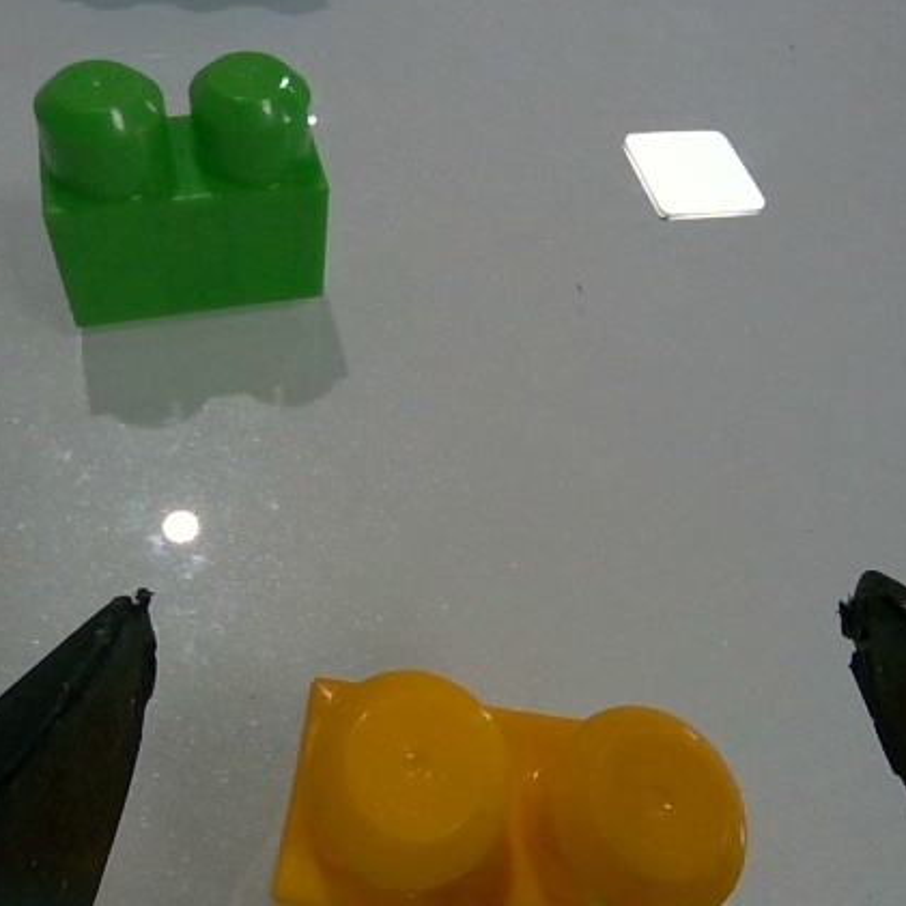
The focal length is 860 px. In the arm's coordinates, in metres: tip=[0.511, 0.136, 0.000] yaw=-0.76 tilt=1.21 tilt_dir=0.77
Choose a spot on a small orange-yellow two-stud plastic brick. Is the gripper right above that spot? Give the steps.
Small orange-yellow two-stud plastic brick: at (511, 801)
Going straight down, the gripper lands at: (441, 657)
Offset right in the image ≈ 0.011 m
Offset up in the image ≈ -0.017 m
Image right, in the arm's axes = (cos(yaw), sin(yaw)) = (cos(-0.76), sin(-0.76)) = (0.725, -0.689)
Image up, in the arm's axes = (-sin(yaw), cos(yaw)) = (0.689, 0.725)
Move = offset right · image right + offset up · image up = 0.011 · (0.725, -0.689) + (-0.017) · (0.689, 0.725) = (-0.004, -0.020) m
New position = tip + move = (0.511, 0.136) + (-0.004, -0.020) = (0.507, 0.116) m
Length of the move = √((-0.004)² + (-0.020)²) = 0.02040 m
Lined up (within 0.02 m)? 0.02040 ≥ 0.02, so no
